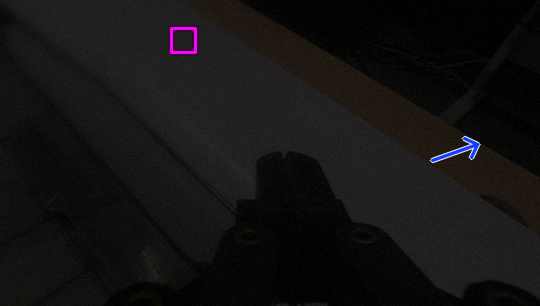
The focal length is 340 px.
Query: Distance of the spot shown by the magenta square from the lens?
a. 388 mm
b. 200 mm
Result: a
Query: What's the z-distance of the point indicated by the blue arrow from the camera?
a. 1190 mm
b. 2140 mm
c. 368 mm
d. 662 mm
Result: c
